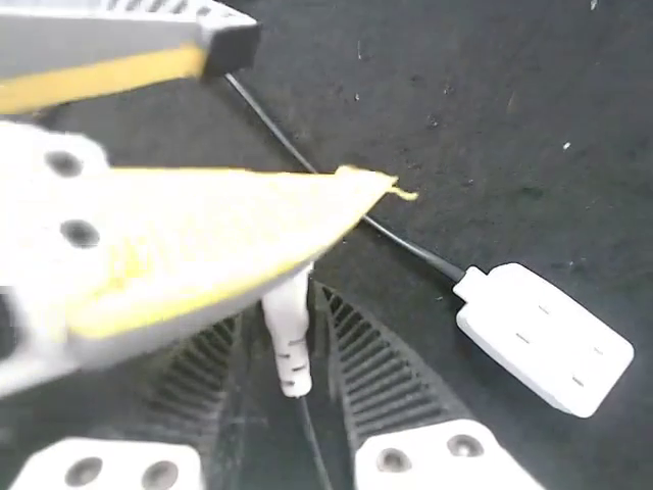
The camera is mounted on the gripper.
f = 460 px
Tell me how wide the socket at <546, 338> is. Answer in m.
0.031 m

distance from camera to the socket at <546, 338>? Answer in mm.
149 mm

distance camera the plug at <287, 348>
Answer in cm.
11.7 cm

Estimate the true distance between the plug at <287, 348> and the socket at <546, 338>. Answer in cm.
8.6 cm

